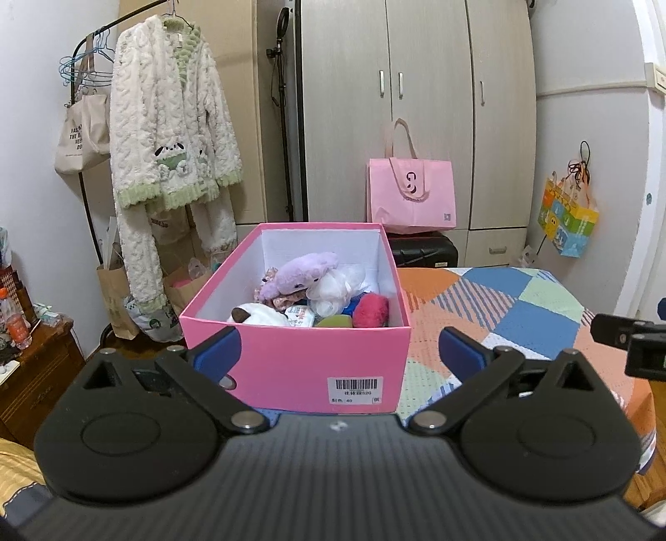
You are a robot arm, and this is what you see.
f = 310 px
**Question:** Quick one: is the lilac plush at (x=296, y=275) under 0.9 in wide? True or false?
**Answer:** false

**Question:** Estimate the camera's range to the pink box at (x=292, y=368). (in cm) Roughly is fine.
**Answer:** 26

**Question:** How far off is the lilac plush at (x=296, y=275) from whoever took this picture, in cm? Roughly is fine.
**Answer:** 39

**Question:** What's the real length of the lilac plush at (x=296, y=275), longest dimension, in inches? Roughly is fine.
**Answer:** 4

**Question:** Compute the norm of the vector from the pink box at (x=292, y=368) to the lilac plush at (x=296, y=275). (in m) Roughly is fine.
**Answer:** 0.15

